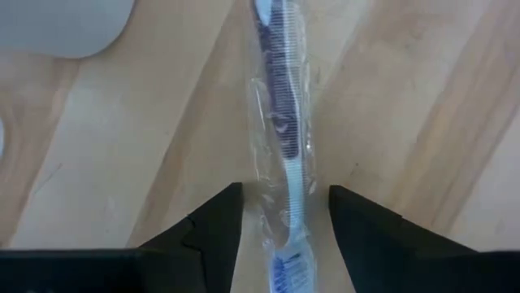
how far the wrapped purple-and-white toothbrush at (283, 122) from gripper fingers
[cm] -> 3.0 centimeters
